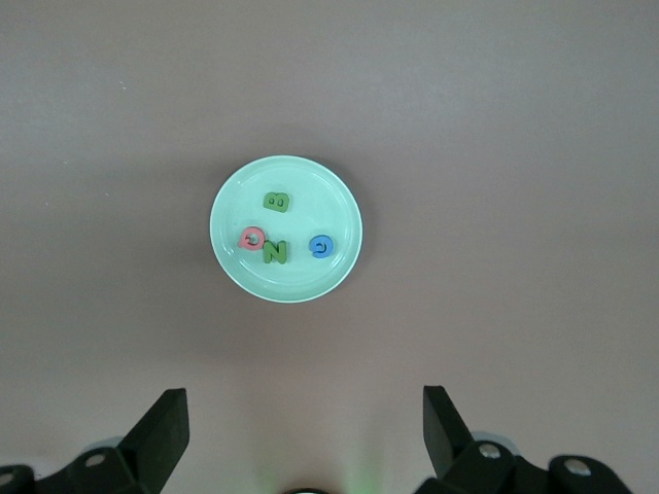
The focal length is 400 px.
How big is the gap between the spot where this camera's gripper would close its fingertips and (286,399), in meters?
0.498

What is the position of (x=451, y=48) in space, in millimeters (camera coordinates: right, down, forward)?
(143, -239, 472)

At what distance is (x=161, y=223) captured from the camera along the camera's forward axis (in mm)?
543

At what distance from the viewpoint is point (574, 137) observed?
19.69 inches

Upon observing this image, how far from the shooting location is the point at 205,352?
0.602 m

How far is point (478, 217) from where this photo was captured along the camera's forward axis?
0.533m

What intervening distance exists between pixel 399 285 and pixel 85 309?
0.460m

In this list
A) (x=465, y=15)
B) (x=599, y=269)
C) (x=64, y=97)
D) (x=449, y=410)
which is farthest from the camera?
(x=599, y=269)

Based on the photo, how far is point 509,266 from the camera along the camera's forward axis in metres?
0.553

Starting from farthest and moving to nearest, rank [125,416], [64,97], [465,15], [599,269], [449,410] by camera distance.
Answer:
[125,416], [599,269], [64,97], [465,15], [449,410]

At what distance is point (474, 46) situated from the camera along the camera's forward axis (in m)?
0.471

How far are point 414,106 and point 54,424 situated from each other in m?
0.743

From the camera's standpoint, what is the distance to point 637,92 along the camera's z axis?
0.483 m

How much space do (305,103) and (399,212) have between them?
0.605ft

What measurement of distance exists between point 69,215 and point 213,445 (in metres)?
0.421

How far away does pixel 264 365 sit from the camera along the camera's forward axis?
607 millimetres

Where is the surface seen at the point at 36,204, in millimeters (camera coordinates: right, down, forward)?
(-402, -60, 537)

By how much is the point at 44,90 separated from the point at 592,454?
965mm

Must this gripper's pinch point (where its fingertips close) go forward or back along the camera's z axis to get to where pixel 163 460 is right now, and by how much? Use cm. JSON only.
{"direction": "back", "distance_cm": 3.8}

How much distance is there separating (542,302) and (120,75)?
0.637 meters

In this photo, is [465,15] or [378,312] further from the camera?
[378,312]

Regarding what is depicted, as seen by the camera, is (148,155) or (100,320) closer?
(148,155)

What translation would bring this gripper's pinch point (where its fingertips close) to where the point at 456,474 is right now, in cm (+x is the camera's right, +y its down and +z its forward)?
(4.1, -0.6, -7.0)

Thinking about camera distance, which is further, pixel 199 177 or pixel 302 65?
pixel 199 177

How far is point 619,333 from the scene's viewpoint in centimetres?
58.2

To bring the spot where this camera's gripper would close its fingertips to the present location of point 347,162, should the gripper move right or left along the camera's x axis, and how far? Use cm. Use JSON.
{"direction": "right", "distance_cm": 3.1}

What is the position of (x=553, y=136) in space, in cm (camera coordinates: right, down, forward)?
(28.0, -14.2, 50.0)
